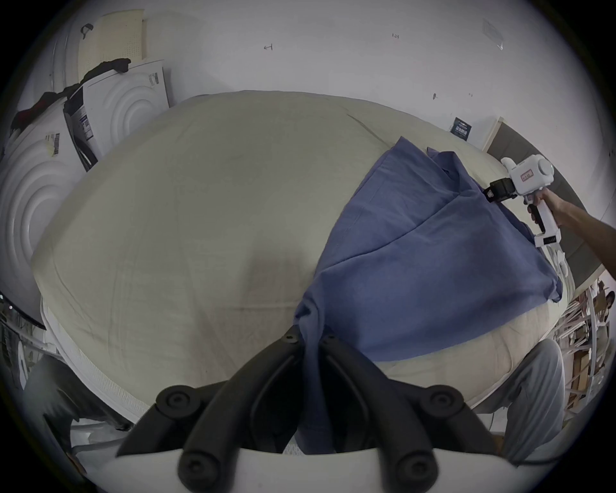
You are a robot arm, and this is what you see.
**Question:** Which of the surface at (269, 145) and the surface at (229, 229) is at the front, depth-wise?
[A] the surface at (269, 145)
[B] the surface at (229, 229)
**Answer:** [B]

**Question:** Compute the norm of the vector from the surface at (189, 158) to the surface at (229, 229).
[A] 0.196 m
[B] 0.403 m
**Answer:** [A]

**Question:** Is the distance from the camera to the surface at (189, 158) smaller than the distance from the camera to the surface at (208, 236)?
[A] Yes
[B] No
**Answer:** [B]

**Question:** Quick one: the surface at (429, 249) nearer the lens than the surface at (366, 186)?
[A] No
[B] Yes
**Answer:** [B]

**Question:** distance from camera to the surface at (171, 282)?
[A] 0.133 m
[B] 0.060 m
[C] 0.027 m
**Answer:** [A]

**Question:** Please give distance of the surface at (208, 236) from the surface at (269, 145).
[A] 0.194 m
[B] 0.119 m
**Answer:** [A]

